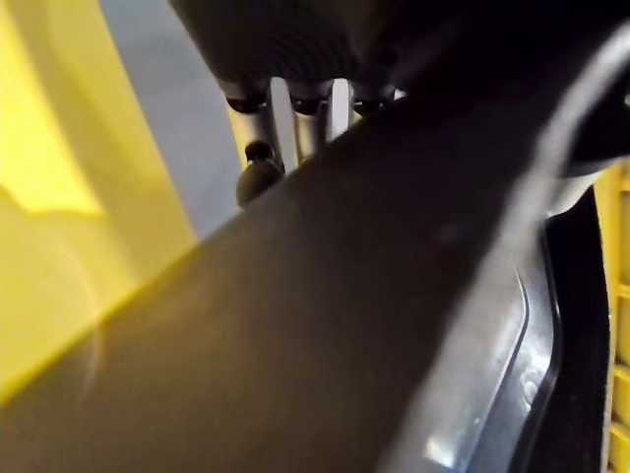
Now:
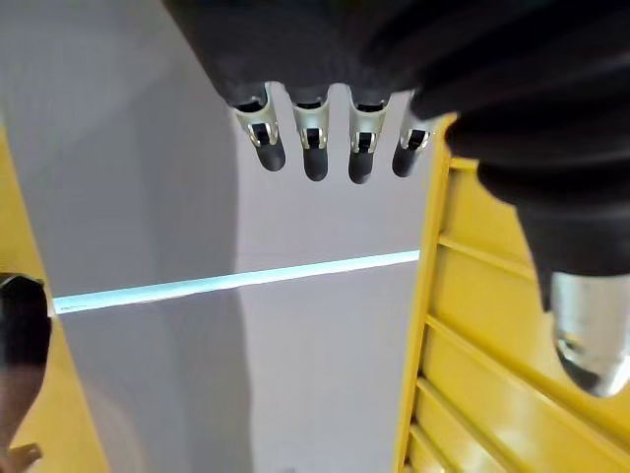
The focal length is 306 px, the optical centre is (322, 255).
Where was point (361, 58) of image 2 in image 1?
on the gripper
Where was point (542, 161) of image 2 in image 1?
on the gripper
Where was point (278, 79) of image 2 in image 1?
on the gripper
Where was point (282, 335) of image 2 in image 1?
hidden
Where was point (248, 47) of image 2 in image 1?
on the gripper
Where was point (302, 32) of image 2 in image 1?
on the gripper
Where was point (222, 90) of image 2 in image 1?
on the gripper
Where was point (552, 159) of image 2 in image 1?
on the gripper
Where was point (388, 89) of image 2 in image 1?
on the gripper
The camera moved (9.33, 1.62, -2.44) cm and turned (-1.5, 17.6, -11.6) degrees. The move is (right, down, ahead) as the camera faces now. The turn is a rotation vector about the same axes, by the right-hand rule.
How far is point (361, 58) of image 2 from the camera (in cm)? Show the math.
Match in image 1: it moves with the camera, so can't triangulate
Estimated depth ≈ 6.4 cm
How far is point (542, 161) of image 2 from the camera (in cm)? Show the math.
Match in image 1: it moves with the camera, so can't triangulate
Estimated depth ≈ 6.0 cm
